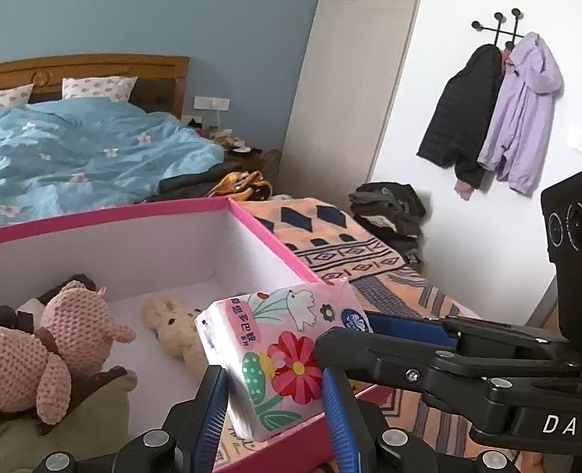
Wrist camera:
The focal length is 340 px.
- Taking depth into account, what's the distance between the spot at pixel [52, 39] and the spot at pixel [411, 209]? Roughly is fine. Tell me briefly.
- Straight line: 2153 millimetres.
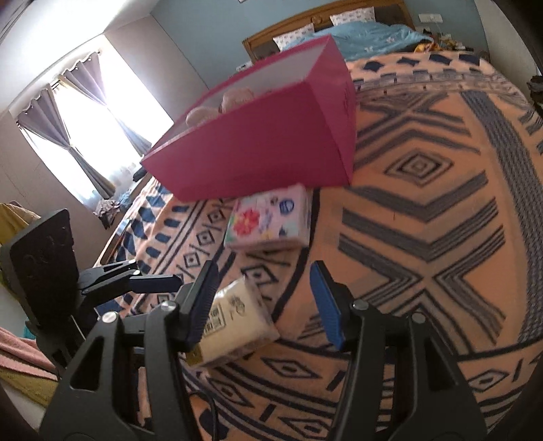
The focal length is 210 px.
- Taking depth into account, what's the distance between the spot at pixel [300, 308] and the spot at pixel [111, 102]? Roughly is fine. Tell me briefly.
- Straight line: 2797 millimetres.
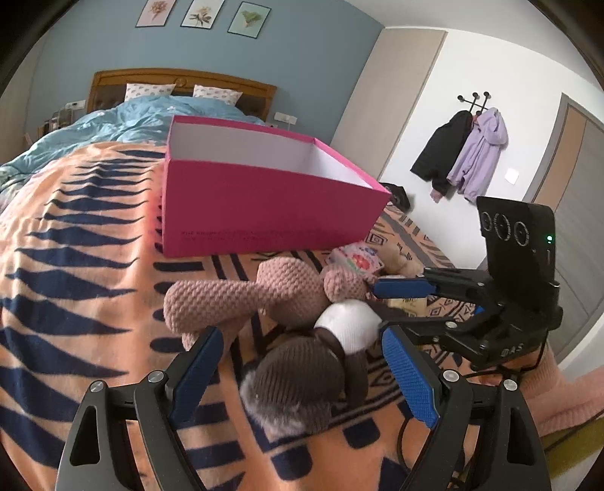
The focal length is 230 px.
- Taking depth into account, what's the distance between the spot at pixel [318, 257] and the spot at pixel [131, 241]? Roughly is fine. Tell me briefly.
- Straight line: 233 millimetres.
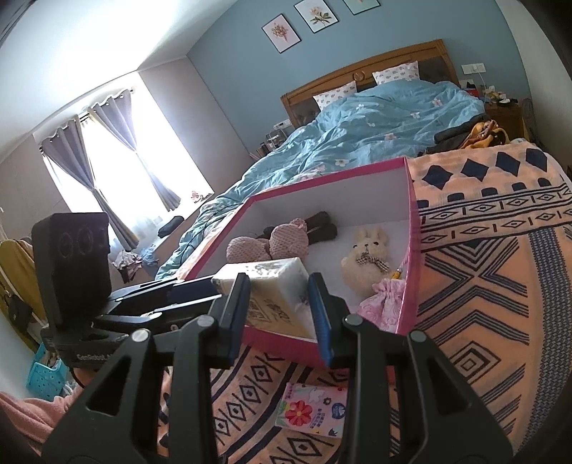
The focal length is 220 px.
- Taking depth into account, what's the distance between the spot at pixel [372, 69] and the spot at pixel [94, 159]? Roughly is fine. Tell me briefly.
- Straight line: 2915 millimetres.
